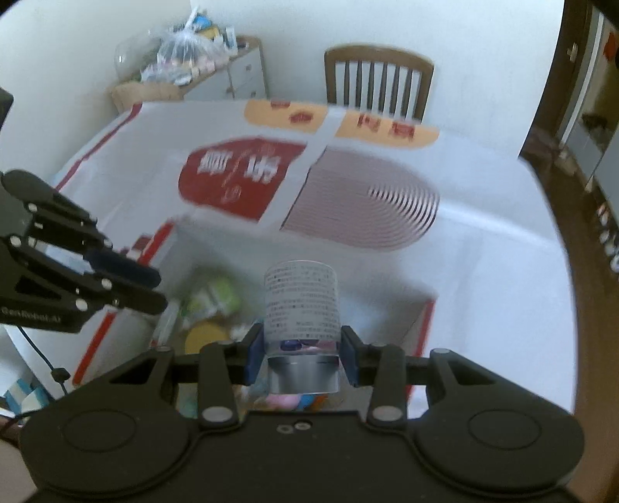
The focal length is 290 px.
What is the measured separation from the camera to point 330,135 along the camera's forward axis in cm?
54.2

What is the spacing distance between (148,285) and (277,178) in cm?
33.2

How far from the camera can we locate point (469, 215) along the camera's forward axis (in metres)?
0.405

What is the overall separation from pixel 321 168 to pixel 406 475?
48.7 centimetres

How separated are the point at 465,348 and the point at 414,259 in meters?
0.138

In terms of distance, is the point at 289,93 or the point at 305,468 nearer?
the point at 305,468

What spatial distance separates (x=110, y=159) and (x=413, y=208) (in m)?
0.713

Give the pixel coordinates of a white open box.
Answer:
[419, 309]

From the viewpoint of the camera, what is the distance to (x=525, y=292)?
12.84 inches

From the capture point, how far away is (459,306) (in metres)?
0.327

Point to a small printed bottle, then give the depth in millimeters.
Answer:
[300, 305], 127 millimeters

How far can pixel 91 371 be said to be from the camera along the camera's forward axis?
209mm

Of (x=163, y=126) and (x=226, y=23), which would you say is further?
(x=226, y=23)

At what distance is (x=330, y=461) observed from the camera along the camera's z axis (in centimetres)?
4.4

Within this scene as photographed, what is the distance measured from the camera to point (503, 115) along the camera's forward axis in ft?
3.050

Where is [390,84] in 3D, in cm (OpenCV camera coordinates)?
(37.7, -78.9, 103.6)

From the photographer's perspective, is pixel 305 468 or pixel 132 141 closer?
pixel 305 468

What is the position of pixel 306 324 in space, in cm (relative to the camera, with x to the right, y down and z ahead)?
(0.1, 2.6, 12.4)

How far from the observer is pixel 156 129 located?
629 millimetres
